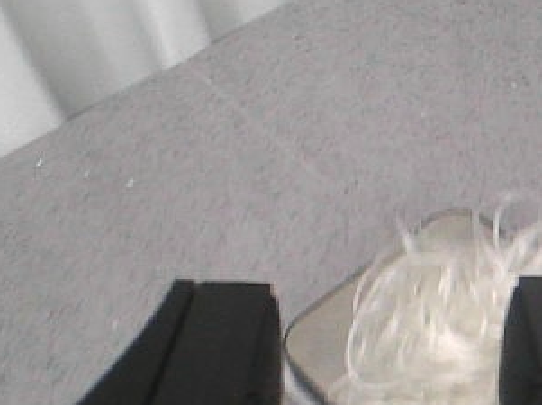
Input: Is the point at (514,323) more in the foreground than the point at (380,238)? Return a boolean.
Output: True
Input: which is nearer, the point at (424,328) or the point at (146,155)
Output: point at (424,328)
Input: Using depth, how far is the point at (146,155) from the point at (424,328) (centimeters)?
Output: 32.3
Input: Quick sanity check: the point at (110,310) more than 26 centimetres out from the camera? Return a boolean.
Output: True
